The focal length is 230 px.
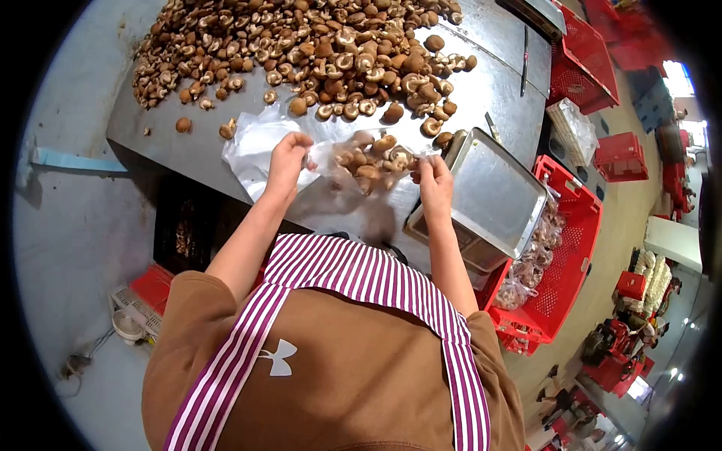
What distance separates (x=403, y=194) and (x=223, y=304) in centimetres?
50.5

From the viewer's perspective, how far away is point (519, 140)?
2.005ft

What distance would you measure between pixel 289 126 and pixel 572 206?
116.8cm

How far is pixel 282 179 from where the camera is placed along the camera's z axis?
0.34 metres

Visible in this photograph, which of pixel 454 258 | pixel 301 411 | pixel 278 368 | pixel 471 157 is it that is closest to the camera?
pixel 301 411

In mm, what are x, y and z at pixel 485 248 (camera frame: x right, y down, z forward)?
(340, 67, 597)

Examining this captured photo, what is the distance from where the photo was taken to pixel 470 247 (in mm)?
602

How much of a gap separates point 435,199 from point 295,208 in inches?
14.93

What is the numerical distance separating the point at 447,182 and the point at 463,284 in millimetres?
186

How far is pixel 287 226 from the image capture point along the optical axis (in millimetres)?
590

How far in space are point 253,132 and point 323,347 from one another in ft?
1.82

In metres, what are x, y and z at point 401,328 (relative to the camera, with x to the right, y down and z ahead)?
(0.037, 0.109, 0.225)

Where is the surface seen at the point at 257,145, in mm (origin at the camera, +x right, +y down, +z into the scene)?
(-278, -203, 519)

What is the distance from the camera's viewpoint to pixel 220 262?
32.3 centimetres

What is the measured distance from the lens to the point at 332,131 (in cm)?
57.9

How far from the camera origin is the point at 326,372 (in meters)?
0.17

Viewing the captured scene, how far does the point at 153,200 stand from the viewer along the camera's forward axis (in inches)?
40.63

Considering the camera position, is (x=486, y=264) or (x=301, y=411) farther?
(x=486, y=264)

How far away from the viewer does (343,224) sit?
2.069 ft

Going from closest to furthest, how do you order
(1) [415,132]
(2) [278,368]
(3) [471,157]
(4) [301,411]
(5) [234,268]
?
(4) [301,411] < (2) [278,368] < (5) [234,268] < (3) [471,157] < (1) [415,132]

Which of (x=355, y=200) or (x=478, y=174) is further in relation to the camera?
(x=355, y=200)

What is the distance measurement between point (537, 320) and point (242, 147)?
1.21 meters

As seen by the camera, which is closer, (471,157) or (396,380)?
(396,380)
